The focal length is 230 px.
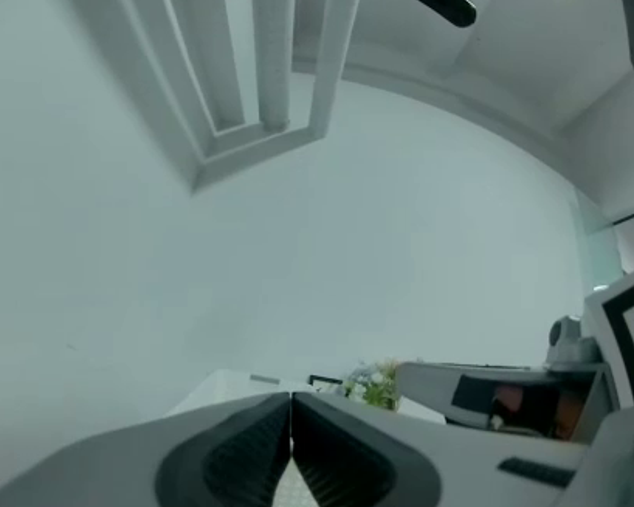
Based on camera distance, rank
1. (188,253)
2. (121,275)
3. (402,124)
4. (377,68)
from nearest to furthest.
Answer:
(121,275)
(188,253)
(402,124)
(377,68)

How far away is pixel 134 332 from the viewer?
25.06 inches

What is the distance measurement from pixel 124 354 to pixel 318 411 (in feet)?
2.78

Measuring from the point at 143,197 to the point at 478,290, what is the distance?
137.0 centimetres

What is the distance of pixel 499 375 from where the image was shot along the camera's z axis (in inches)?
3.67

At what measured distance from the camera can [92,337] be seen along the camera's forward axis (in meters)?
0.43

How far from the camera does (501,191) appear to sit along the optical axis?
1198 mm

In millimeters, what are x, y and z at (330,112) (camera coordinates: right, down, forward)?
(71, -630, 982)

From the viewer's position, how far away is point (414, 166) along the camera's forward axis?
1.14 metres

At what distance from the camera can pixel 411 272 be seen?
3.115 ft

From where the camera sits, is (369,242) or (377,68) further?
(377,68)

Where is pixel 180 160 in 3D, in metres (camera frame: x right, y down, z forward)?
(-0.521, -0.378, 0.803)

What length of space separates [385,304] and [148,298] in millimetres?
901

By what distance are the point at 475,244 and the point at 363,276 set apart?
61.1 cm

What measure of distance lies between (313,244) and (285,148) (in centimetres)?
50.5

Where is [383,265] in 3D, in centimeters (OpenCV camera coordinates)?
(27.1, 4.8, 94.2)

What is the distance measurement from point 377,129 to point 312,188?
1.785 ft

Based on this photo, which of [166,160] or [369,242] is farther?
[369,242]

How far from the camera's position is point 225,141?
1.05 meters

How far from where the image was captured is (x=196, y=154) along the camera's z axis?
3.012ft

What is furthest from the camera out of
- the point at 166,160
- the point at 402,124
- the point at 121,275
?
the point at 402,124

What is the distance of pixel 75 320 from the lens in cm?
37.6

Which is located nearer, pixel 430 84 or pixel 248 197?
pixel 248 197
